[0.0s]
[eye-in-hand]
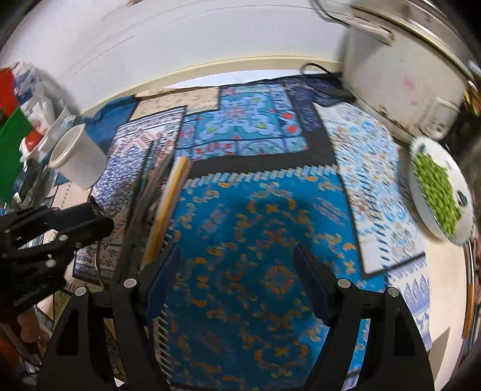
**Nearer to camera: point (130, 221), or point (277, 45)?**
Point (130, 221)

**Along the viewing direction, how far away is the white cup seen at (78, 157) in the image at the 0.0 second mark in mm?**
216 mm

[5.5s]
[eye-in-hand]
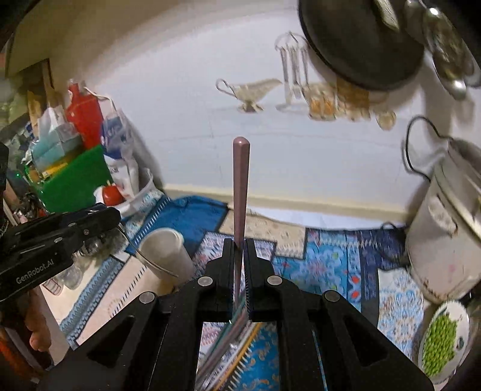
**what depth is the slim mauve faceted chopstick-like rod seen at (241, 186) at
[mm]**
91 mm

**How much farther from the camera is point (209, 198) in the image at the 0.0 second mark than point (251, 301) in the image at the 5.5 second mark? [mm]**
150 mm

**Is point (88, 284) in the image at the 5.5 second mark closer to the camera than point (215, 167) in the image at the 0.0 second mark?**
No

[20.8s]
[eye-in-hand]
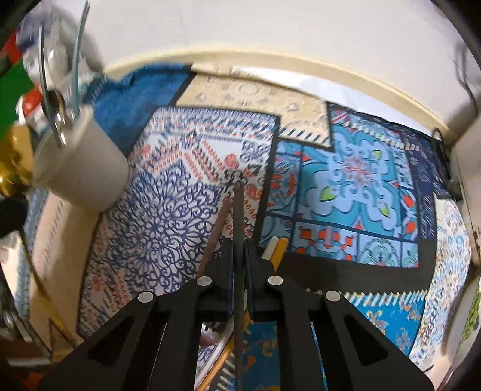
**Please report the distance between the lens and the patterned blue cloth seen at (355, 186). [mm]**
163 mm

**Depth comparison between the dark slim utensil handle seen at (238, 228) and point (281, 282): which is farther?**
The dark slim utensil handle seen at (238, 228)

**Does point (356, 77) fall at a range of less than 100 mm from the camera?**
No

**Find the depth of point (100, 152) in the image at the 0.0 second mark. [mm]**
270 mm

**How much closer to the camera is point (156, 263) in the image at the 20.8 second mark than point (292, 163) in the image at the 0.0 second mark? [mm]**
75 mm

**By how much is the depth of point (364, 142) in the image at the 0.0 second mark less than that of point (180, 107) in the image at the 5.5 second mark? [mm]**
171 mm

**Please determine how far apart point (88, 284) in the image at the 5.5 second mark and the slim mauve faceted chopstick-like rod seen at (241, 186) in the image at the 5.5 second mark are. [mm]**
534 mm

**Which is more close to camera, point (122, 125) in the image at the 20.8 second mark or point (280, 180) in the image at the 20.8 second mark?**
Point (280, 180) in the image at the 20.8 second mark

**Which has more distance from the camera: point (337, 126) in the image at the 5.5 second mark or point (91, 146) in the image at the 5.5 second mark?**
Point (91, 146) in the image at the 5.5 second mark

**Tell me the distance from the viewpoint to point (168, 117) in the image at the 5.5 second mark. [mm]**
423 mm

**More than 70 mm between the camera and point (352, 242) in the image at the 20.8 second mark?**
Yes

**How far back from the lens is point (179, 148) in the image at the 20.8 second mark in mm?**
197 mm

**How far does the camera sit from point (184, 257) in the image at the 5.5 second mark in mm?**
334 mm

